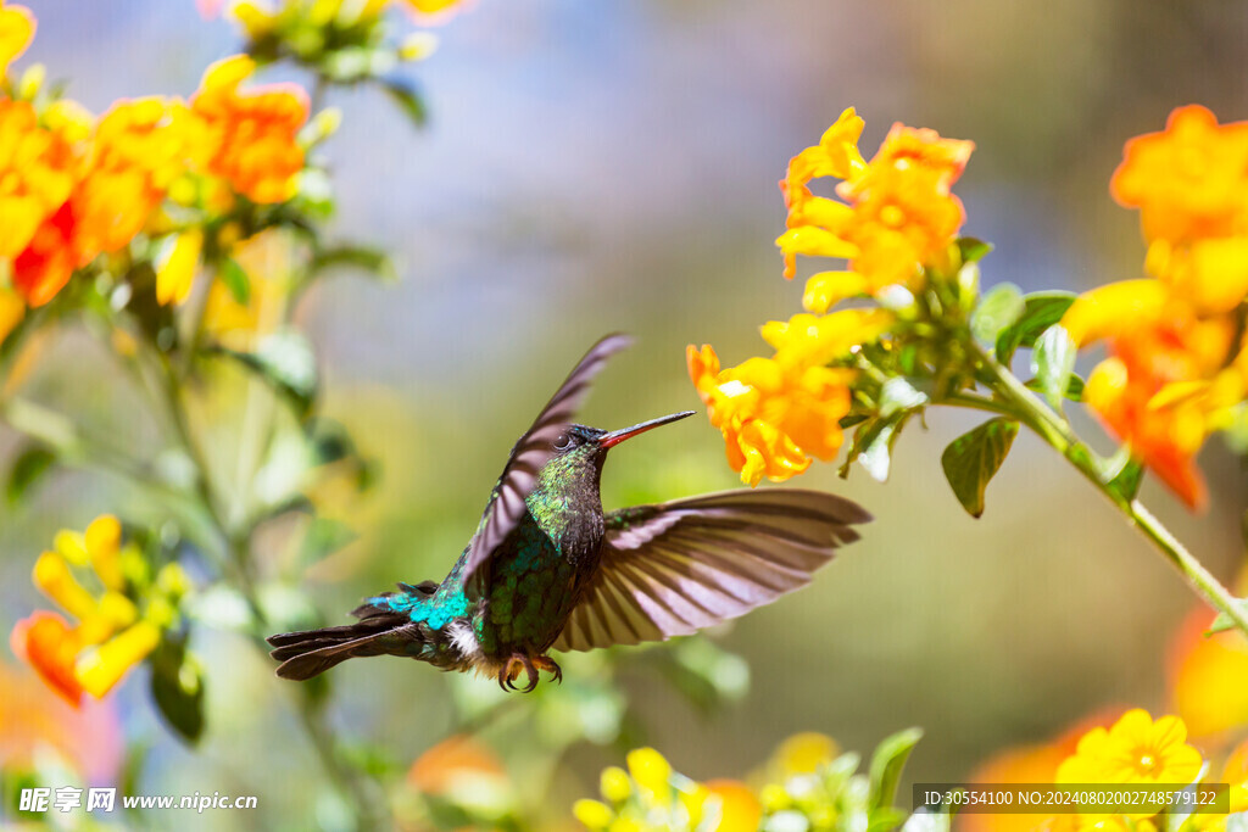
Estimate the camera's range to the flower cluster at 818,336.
9.4 inches
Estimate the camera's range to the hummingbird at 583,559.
10.5 inches
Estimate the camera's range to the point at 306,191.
13.8 inches
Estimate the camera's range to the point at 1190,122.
8.6 inches
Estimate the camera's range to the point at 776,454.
9.6 inches
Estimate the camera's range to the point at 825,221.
9.7 inches
